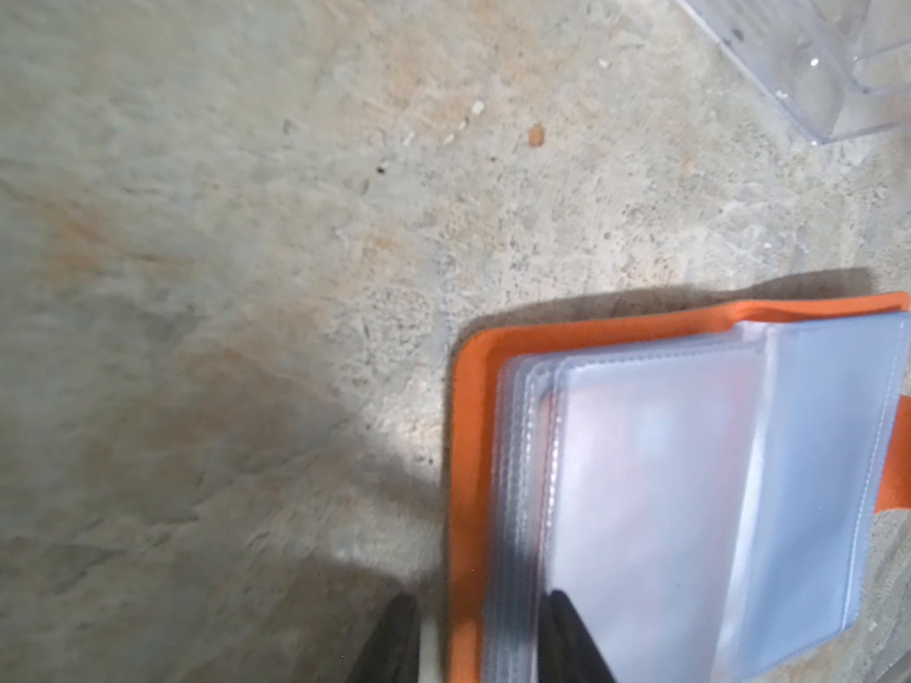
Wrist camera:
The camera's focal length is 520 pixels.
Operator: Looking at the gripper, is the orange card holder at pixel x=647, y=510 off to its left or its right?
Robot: right
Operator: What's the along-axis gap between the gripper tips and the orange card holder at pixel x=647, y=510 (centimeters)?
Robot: about 2.1 centimeters
